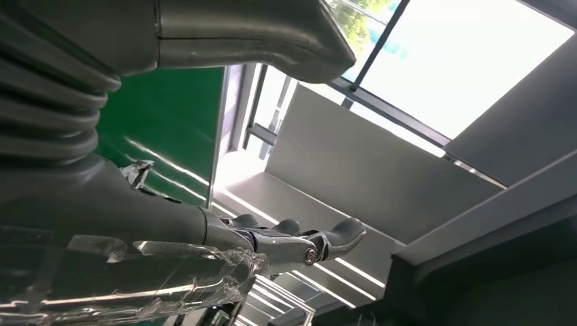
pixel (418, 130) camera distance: 3037 millimetres
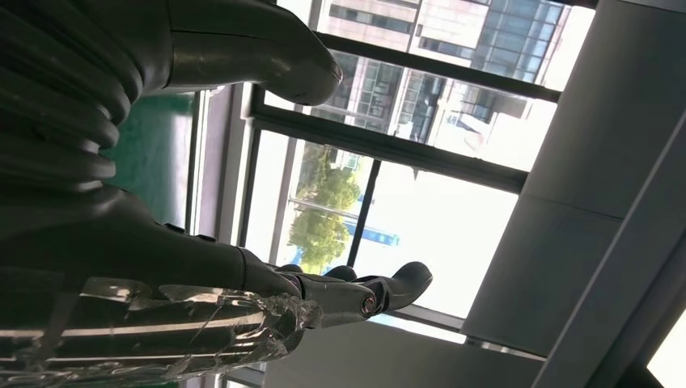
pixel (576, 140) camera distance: 2537 millimetres
